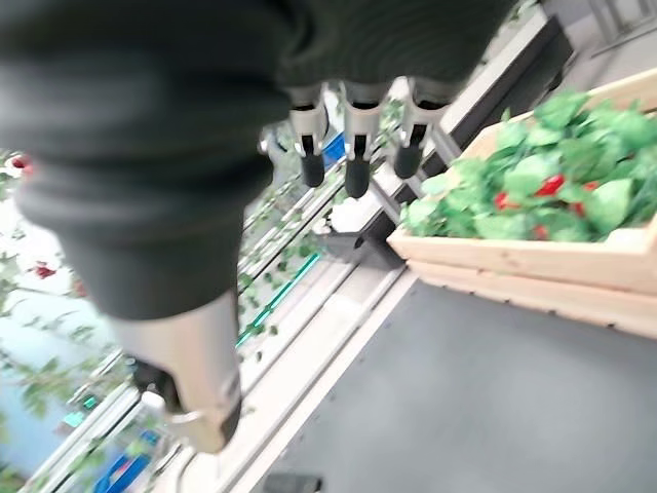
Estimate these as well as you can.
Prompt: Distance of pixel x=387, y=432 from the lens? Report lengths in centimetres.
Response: 47.5 centimetres

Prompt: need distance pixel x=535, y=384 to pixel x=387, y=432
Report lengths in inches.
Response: 8.3 inches

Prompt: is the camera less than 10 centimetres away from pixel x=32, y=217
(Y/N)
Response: Y

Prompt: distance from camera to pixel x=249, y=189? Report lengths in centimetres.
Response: 6.9 centimetres

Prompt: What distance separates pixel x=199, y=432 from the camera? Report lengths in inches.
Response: 4.9 inches

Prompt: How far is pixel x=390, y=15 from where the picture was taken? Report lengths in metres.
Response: 0.061 metres

